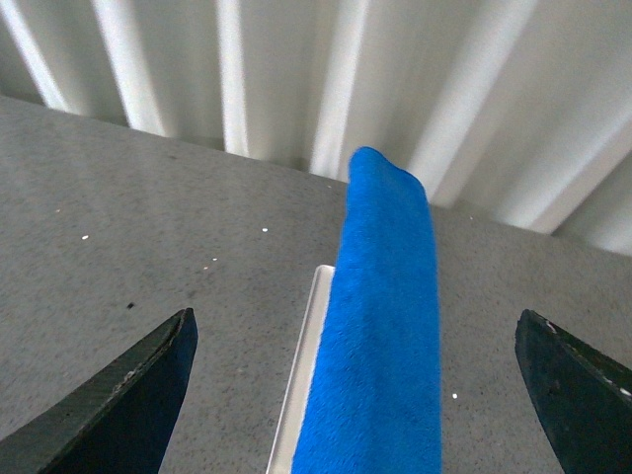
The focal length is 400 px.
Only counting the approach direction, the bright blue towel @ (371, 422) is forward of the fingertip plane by 8 cm.
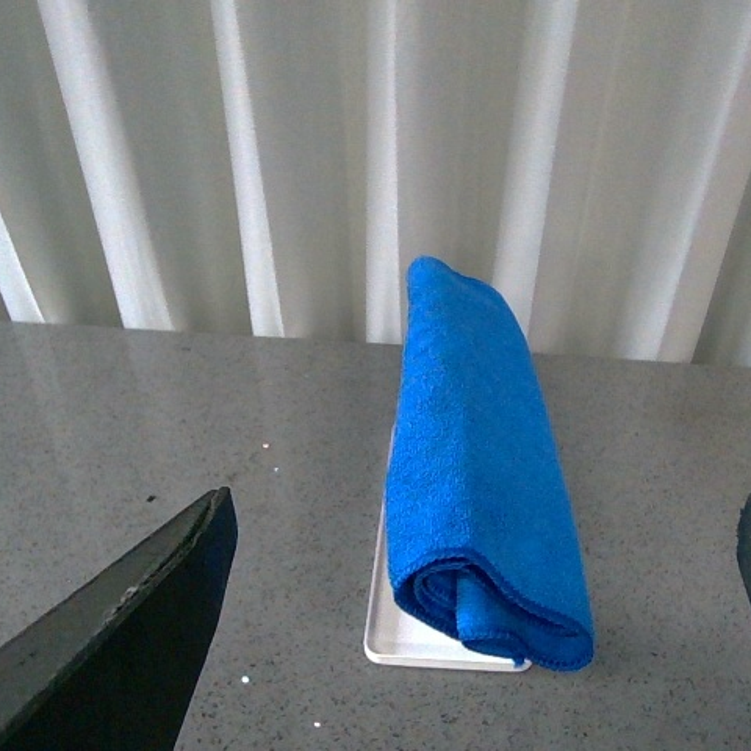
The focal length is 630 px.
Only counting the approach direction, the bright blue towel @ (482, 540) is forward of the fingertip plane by 14 cm.
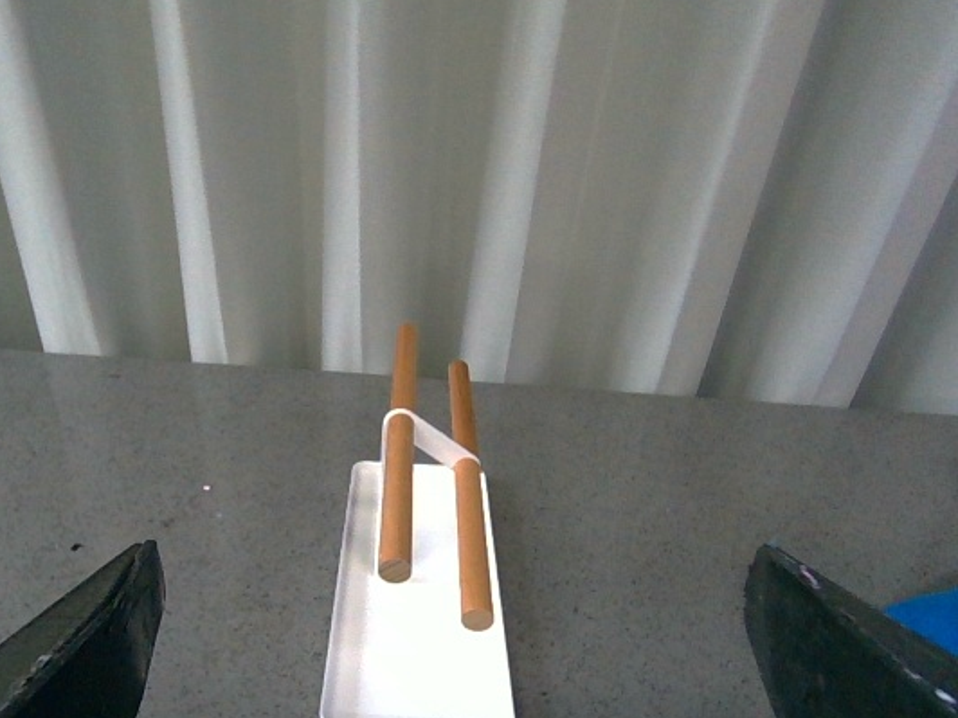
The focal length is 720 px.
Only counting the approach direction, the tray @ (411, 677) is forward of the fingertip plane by 21 cm.
